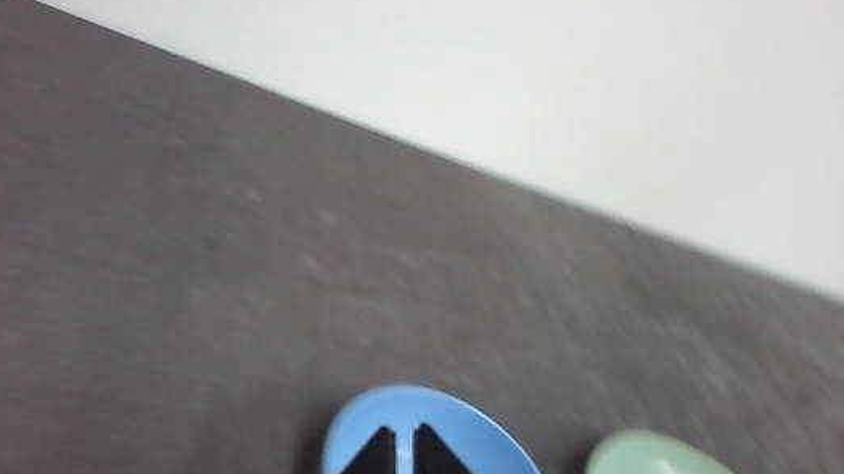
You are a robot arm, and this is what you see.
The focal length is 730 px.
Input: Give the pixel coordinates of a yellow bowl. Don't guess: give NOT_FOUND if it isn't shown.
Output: NOT_FOUND
